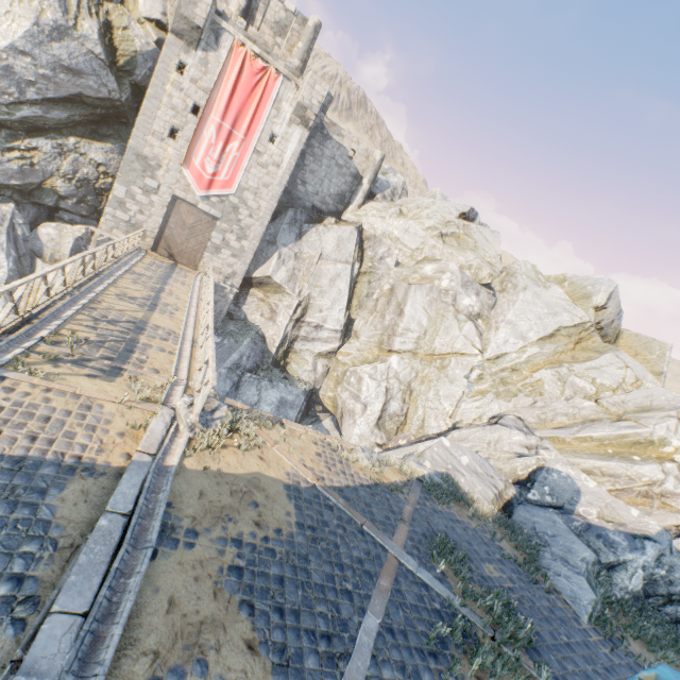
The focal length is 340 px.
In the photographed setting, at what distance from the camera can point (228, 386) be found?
2219 cm

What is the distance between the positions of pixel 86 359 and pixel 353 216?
2378cm

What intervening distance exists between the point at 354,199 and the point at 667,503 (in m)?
26.0

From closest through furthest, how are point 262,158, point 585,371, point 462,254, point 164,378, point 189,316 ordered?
point 164,378 < point 189,316 < point 585,371 < point 262,158 < point 462,254

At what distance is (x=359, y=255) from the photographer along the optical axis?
27.0 m

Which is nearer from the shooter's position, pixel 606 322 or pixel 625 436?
pixel 625 436

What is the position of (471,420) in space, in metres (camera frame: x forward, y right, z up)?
(19.23, 7.42, -4.54)

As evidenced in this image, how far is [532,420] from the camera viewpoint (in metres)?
18.0

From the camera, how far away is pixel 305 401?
2330cm

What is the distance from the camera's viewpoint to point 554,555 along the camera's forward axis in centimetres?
1029

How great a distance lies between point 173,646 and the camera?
13.3 ft

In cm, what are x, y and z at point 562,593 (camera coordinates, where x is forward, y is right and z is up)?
(914, 598, -681)

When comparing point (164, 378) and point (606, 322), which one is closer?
point (164, 378)

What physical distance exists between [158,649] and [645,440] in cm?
1846

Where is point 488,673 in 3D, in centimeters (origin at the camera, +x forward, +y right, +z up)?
(579, 252, -567)

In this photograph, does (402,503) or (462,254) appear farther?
(462,254)

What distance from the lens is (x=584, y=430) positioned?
1557cm

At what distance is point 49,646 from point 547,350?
2362 centimetres

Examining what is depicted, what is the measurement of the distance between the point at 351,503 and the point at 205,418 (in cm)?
409

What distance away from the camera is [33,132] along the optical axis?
19.0 m

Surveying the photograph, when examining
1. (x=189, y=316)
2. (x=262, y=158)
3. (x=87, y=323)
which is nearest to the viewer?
(x=87, y=323)

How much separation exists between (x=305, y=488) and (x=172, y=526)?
3.17 m

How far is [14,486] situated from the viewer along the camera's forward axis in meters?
5.20
